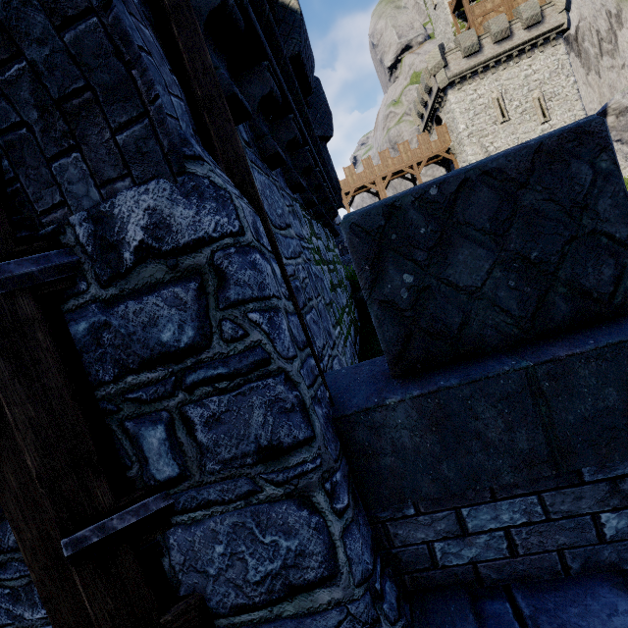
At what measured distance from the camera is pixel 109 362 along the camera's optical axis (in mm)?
1434

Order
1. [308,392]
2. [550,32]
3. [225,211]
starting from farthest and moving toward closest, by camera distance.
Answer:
[550,32] > [308,392] > [225,211]

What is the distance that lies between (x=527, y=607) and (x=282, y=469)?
4.27ft

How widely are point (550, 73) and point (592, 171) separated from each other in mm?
38286

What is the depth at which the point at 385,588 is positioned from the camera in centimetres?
151

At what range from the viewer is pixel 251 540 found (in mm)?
1408

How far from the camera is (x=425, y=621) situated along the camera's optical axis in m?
1.48

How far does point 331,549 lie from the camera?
4.48ft

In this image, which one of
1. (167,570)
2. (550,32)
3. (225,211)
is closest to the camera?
(225,211)

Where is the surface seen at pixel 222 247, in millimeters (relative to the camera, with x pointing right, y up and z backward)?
(-378, 273, -1295)

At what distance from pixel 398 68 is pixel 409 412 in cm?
9202

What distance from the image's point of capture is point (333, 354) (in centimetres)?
330

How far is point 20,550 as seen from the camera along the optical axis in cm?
167

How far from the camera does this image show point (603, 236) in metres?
1.55

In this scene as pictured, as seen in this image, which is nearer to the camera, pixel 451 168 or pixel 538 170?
pixel 538 170

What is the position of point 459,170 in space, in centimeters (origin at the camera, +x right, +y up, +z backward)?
(77, 76, -165)

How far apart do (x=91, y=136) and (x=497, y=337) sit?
6.94 ft

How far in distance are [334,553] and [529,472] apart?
0.97 meters

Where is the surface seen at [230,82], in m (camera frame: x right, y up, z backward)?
(-0.56, 1.54, -2.09)

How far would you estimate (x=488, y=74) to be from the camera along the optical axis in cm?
2833

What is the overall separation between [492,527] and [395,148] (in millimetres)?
71033

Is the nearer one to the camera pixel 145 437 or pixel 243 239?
pixel 243 239

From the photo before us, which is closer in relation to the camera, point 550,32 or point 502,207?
point 502,207
